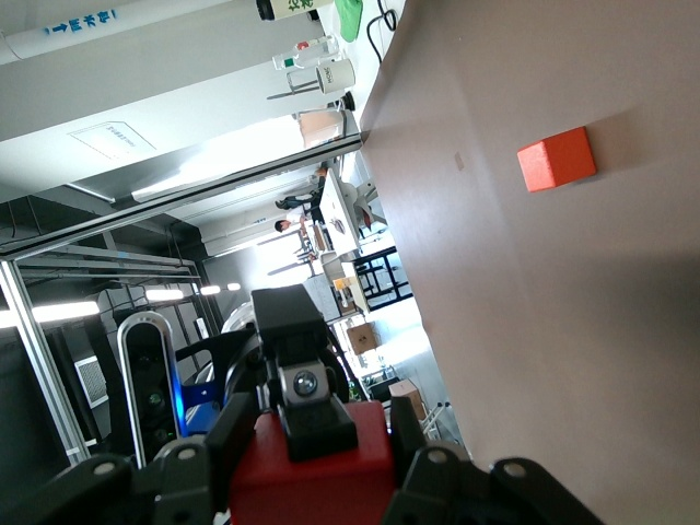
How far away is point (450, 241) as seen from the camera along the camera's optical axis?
919 mm

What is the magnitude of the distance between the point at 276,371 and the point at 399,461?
62mm

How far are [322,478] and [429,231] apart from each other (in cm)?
94.7

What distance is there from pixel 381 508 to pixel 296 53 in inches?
57.46

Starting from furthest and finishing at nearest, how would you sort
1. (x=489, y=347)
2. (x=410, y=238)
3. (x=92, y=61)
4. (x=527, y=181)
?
(x=92, y=61)
(x=410, y=238)
(x=489, y=347)
(x=527, y=181)

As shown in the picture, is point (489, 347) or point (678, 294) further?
point (489, 347)

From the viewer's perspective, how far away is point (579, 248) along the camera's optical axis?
497 mm

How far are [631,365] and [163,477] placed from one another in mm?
521

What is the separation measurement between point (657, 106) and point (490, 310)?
1.747 feet

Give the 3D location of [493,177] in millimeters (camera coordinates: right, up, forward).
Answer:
(213, 131, 640)

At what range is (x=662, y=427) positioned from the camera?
460mm

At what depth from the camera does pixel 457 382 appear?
4.106 feet

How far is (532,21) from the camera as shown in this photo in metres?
0.448

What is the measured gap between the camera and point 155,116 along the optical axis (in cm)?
279.0

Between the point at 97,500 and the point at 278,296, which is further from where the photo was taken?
the point at 278,296

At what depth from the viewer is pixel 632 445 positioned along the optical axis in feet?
1.710

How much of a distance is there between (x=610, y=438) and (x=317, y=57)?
1.278 metres

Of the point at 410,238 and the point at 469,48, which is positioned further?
the point at 410,238

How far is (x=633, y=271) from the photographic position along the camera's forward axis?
0.424m

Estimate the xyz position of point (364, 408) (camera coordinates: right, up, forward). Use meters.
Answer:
(0.005, -0.056, 0.163)

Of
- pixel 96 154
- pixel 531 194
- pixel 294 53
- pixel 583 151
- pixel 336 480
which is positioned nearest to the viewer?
pixel 336 480

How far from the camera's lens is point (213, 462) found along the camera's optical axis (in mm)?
118

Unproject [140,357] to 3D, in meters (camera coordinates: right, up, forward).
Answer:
(-0.125, -0.055, 0.249)
